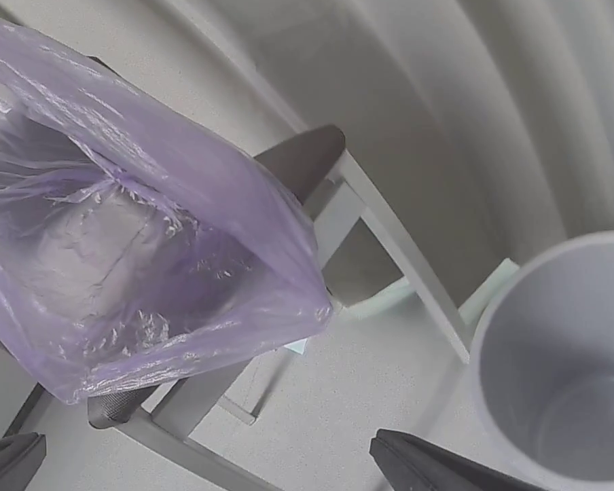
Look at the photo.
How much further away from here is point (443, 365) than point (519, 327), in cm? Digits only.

22.2

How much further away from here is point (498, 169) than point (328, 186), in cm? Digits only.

10.8

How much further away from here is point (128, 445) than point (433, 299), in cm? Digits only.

49.8

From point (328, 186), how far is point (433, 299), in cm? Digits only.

21.1

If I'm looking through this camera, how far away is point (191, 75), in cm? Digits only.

50.4

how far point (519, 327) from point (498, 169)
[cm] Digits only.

22.2

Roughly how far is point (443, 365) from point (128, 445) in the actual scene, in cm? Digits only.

100.6

